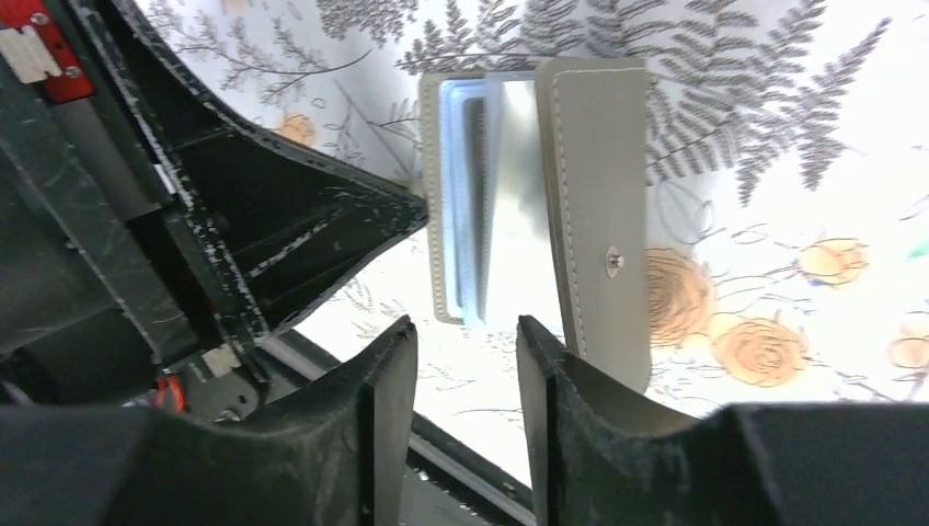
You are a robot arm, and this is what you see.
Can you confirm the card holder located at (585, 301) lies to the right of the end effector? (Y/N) Y.
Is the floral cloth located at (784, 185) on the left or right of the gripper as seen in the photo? Right.
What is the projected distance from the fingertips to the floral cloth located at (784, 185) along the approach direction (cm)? 3.7 cm.
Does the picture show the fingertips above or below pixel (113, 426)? Above.
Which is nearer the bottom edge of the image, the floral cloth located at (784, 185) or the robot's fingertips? The robot's fingertips.
